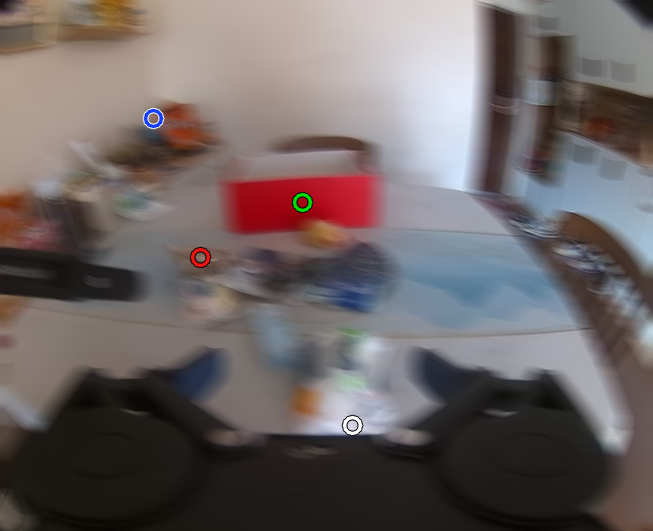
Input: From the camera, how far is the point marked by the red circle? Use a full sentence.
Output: The point marked by the red circle has a depth from the camera of 42.4 centimetres.
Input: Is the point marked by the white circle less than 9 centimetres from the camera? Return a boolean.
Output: false
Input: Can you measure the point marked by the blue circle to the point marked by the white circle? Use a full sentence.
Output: Going straight from the point marked by the blue circle to the point marked by the white circle covers 153.3 centimetres.
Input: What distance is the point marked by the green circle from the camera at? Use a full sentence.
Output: Looking through the camera, the point marked by the green circle is about 54.2 centimetres away.
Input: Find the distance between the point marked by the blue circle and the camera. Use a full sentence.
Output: The range from the camera to the point marked by the blue circle is 115.6 centimetres.
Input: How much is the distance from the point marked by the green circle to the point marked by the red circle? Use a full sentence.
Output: The vector from the point marked by the green circle to the point marked by the red circle has a length of 21.5 centimetres.
